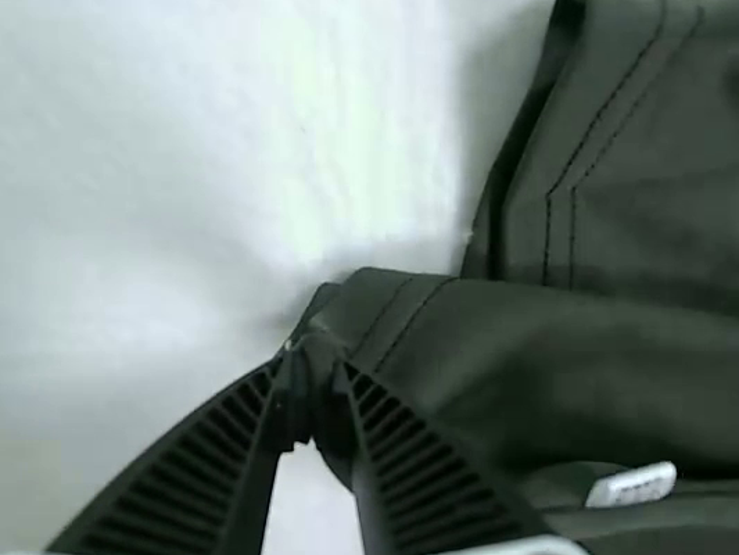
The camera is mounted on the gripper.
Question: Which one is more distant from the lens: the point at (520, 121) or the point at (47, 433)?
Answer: the point at (47, 433)

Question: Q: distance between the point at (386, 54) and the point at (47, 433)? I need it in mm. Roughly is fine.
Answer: 132 mm

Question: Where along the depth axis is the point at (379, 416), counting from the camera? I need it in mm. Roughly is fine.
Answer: 108 mm

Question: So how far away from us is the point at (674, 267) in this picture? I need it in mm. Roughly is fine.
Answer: 148 mm

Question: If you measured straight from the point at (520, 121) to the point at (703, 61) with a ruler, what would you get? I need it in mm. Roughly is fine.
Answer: 38 mm

